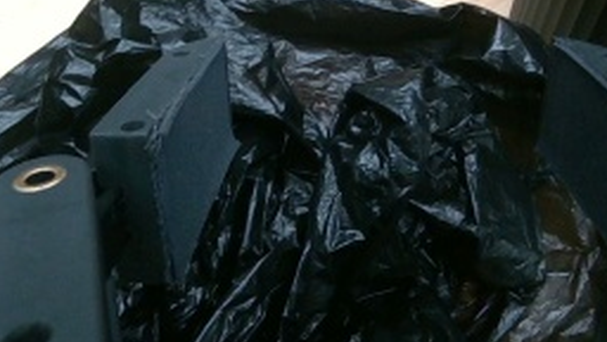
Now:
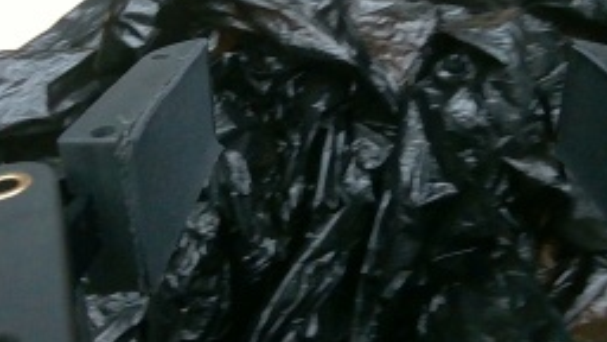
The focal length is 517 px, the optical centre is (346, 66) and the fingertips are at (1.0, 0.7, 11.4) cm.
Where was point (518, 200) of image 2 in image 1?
[433, 242]
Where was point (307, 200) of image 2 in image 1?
[234, 248]
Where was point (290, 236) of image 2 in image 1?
[217, 283]
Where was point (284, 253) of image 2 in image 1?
[211, 300]
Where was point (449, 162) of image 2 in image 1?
[357, 211]
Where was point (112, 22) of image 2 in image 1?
[51, 83]
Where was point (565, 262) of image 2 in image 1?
[483, 298]
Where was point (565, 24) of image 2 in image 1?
[475, 77]
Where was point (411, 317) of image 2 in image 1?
out of view
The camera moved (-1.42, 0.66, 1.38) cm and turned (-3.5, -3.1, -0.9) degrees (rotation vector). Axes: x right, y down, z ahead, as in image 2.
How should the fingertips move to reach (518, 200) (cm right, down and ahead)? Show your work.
Same point in image 1: (433, 242)
Lens distortion: small
Corrected for the turn = (433, 242) rotated by (3.5, 3.1, 0.9) degrees = (458, 211)
Disparity in x = 458 − 518 = -60 px
Pixels from centre = 458 − 346 = 112 px
Depth = (focal length × move right − pixels from centre × move ahead) ÷ disparity = (517 × (-1.42) − 112 × 1.38) ÷ (-60) = (-734.14 − 154.56) ÷ (-60) = -888.7 ÷ (-60) = 14.8 cm
Right of the camera = (x − centre x) × depth ÷ focal length = (518 − 346) × 14.8 ÷ 517 = 4.9 cm
Down from the camera = (y − centre y) × depth ÷ focal length = (200 − 66) × 14.8 ÷ 517 = 3.8 cm
Offset = (right, down, depth) − fingertips = (4.9, 3.8, 14.8) − (1.0, 0.7, 11.4) = (3.9, 3.1, 3.4) cm
Would the fingertips close on that exact spot? no
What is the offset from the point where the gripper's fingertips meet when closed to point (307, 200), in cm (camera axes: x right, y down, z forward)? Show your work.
Same point in image 1: (234, 248)
Lens distortion: small
Corrected for the turn = (234, 248) rotated by (3.5, 3.1, 0.9) degrees = (262, 210)
Disparity in x = 262 − 307 = -45 px
Pixels from centre = 262 − 346 = -84 px
Depth = (focal length × move right − pixels from centre × move ahead) ÷ disparity = (517 × (-1.42) − (-84) × 1.38) ÷ (-45) = (-734.14 − (-115.92)) ÷ (-45) = -618.22 ÷ (-45) = 13.7 cm
Right of the camera = (x − centre x) × depth ÷ focal length = (307 − 346) × 13.7 ÷ 517 = -1.0 cm
Down from the camera = (y − centre y) × depth ÷ focal length = (200 − 66) × 13.7 ÷ 517 = 3.6 cm
Offset = (right, down, depth) − fingertips = (-1.0, 3.6, 13.7) − (1.0, 0.7, 11.4) = (-2.0, 2.9, 2.3) cm
Would the fingertips close on that exact spot? no
